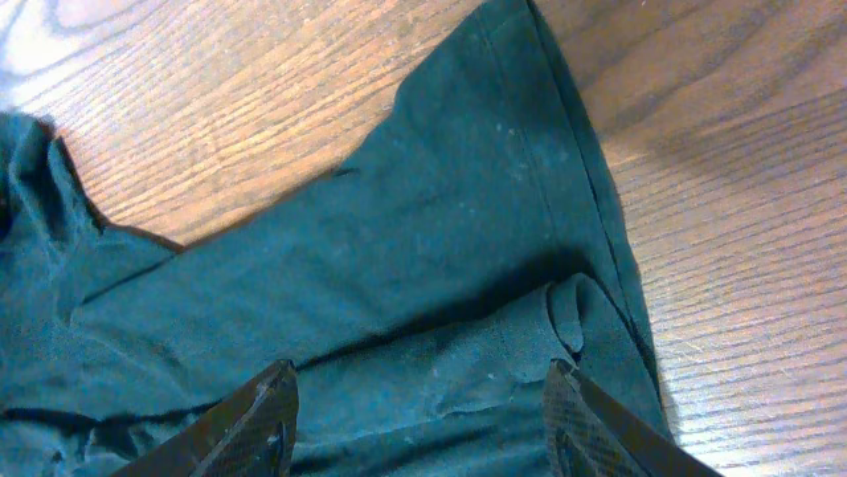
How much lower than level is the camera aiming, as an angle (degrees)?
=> 68 deg
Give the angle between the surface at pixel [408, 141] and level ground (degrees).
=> 2 deg
